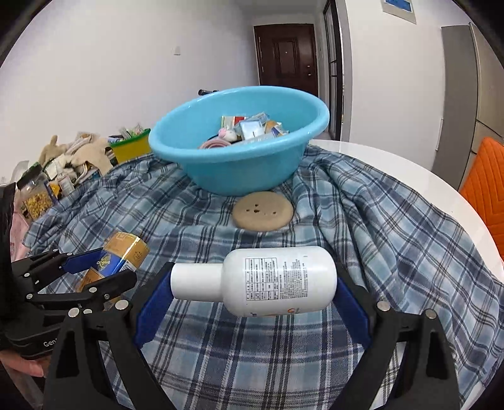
Input: Is the round tan cushion near (260, 211) narrow enough to fit in the gripper, which opens to 10 cm?
Output: yep
Input: Tell me whether the round tan cushion near (260, 211) has to head closer to the camera or farther from the camera to reach the white bottle.
Output: closer
Input: In this photo, with respect to the plaid cloth near (398, 245), does the white bottle appear left or right?
Output: left
Input: To reach the white bottle, which is stationary, would the plaid cloth near (398, 245) move closer to the camera or farther from the camera?
Output: closer
Input: Moving the plaid cloth near (398, 245) horizontally to reach the round tan cushion near (260, 211): right or left?
Output: left
Input: In the image, should the round tan cushion near (260, 211) move up or down to reach the white bottle?
Output: down
